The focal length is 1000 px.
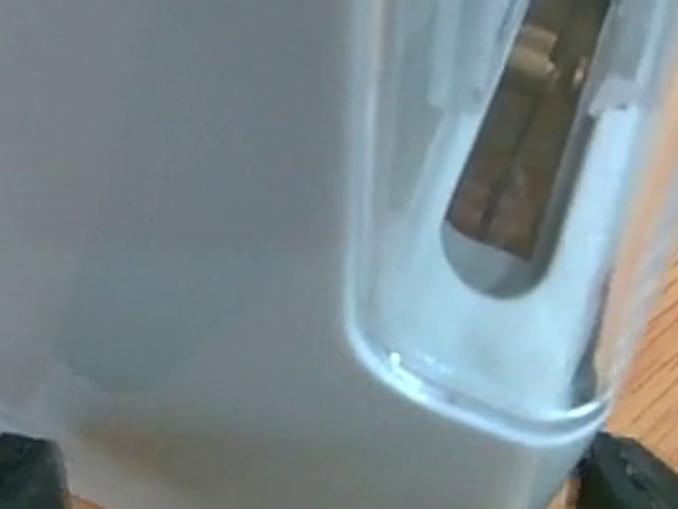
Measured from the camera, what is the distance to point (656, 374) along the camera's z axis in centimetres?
14.0

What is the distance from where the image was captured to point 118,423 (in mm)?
103

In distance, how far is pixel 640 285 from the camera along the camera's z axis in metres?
0.14

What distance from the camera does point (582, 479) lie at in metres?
0.09

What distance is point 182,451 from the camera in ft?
0.34

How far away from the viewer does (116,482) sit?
0.383 feet

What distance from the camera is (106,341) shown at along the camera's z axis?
0.09m

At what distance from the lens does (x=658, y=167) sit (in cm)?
14.9

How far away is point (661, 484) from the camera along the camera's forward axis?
0.08 m

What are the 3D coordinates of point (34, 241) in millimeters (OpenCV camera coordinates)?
(-25, -1, 80)
